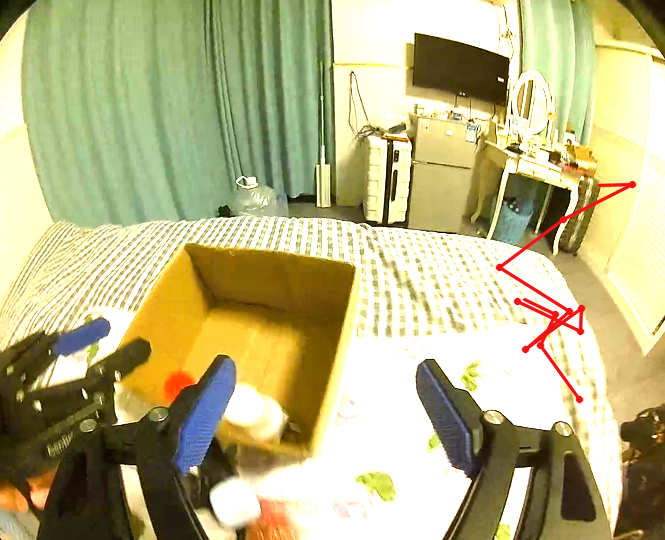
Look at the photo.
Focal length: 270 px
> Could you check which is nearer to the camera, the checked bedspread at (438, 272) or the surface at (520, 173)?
the checked bedspread at (438, 272)
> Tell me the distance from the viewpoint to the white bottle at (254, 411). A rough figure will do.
0.2 m
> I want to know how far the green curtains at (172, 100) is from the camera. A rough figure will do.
1.2 m
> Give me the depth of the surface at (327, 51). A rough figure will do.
1.5 m
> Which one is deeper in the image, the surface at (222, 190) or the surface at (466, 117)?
the surface at (222, 190)
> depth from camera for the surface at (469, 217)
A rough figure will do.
2.0 m
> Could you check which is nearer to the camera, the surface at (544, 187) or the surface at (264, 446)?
the surface at (264, 446)
